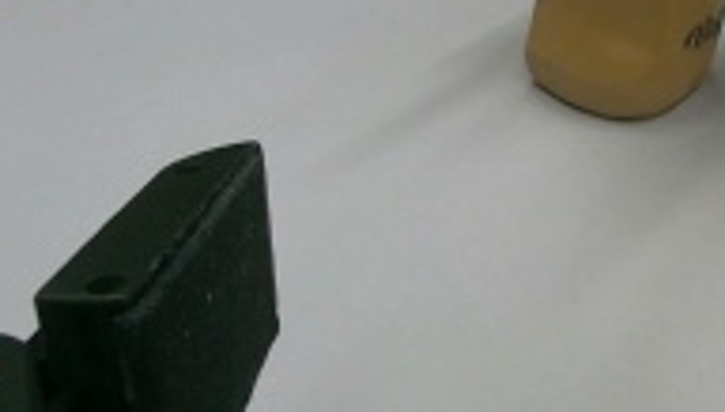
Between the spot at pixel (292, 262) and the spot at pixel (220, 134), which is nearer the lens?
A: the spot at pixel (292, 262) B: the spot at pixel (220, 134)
A

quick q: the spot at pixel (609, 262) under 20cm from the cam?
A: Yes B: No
B

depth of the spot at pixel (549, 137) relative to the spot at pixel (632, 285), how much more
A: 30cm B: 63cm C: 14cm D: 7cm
D

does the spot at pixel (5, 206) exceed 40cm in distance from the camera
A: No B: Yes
A

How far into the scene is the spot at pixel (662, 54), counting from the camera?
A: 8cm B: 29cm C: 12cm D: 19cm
B

